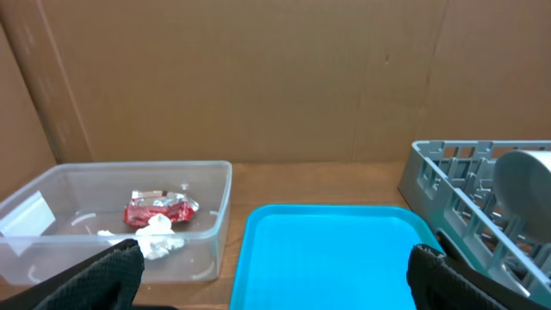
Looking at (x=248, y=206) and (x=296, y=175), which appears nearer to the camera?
(x=248, y=206)

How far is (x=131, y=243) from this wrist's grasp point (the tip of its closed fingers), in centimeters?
4.6

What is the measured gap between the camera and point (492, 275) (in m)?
0.332

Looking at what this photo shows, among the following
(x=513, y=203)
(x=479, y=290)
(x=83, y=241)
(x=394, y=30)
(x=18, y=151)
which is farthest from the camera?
(x=18, y=151)

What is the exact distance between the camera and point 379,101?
625mm

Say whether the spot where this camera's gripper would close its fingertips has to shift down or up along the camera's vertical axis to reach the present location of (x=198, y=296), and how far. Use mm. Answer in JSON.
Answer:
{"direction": "down", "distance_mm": 154}

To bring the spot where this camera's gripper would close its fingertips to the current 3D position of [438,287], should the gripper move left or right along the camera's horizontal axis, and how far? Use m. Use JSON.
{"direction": "right", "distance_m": 0.047}

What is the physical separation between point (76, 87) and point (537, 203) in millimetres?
848

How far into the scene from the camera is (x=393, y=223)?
0.485 metres

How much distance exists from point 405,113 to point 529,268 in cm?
41.2

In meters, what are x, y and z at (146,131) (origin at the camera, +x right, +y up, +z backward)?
(-0.311, 0.059, -0.670)

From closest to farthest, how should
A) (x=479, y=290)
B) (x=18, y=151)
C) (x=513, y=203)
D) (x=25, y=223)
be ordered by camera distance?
(x=479, y=290), (x=513, y=203), (x=25, y=223), (x=18, y=151)

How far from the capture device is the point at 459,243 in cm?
39.0

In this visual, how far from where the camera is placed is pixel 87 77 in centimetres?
61.6

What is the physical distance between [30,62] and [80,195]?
0.343 meters

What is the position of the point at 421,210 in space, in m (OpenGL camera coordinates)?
(0.255, -0.096, -0.488)

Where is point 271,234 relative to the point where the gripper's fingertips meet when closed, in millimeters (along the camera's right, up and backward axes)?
(-7, -98, -373)

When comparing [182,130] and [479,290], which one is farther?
[182,130]

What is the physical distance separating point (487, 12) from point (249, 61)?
18.86 inches

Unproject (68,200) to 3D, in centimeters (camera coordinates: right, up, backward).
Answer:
(-37.4, -8.0, -49.8)

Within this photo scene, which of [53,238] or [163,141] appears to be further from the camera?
[163,141]

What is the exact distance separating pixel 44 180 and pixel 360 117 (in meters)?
0.617

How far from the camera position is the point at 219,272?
0.398 metres

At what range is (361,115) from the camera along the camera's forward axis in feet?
2.105

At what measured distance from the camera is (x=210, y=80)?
2.002 ft

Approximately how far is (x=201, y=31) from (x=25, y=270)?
48.4 centimetres

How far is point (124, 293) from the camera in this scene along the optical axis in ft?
0.277
